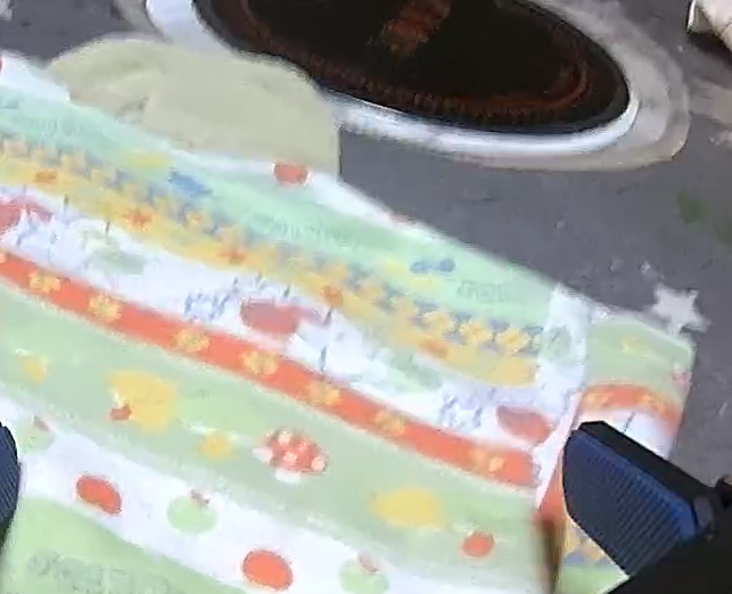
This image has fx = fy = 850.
Seen from the camera, which is farther off, the point at [517, 510] or the point at [380, 63]?
the point at [380, 63]

What is the distance between the point at [709, 16] and the point at [289, 386], measured point to point? No need to be exact.
44 cm

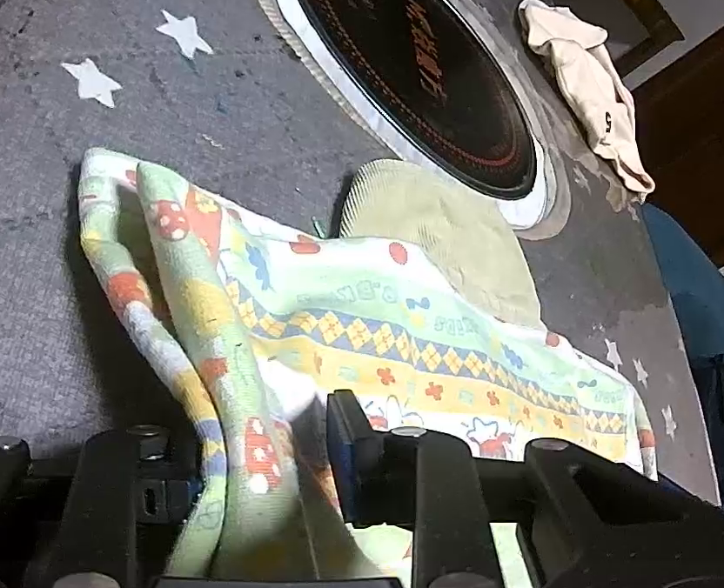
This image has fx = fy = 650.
Seen from the camera, which is farther off, the point at [685, 294] or the point at [23, 337]?
the point at [685, 294]

What is the distance between the point at [684, 35] and the point at [23, 337], measured point to point? No need to be exact.
274 cm

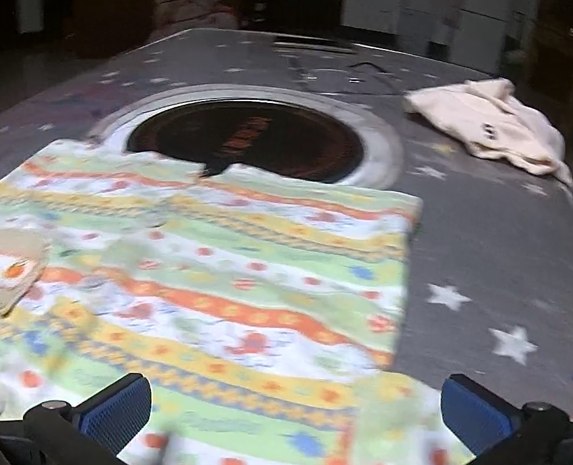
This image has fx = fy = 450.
Seen from the camera, which is farther off, the point at [272, 308] or the point at [310, 5]?
the point at [310, 5]

What is the distance between the point at [310, 5] and the point at [433, 307], measured point to point? No need to be exact.
491 cm

